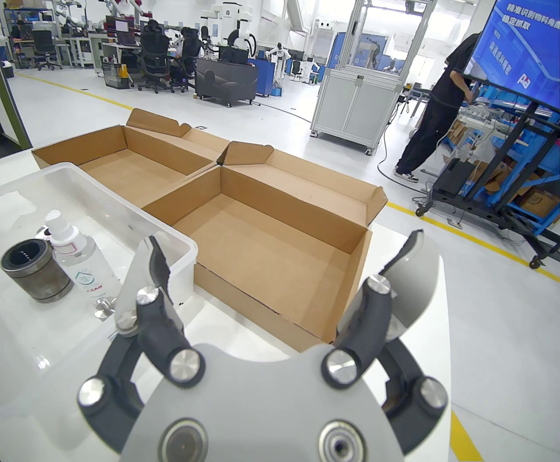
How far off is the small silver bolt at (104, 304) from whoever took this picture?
I'd estimate 24.5 centimetres.
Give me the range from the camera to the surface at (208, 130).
About 243.3 centimetres from the camera.
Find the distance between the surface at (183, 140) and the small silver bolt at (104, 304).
My estimate is 55.1 centimetres.
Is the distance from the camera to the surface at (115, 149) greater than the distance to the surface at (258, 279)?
Yep
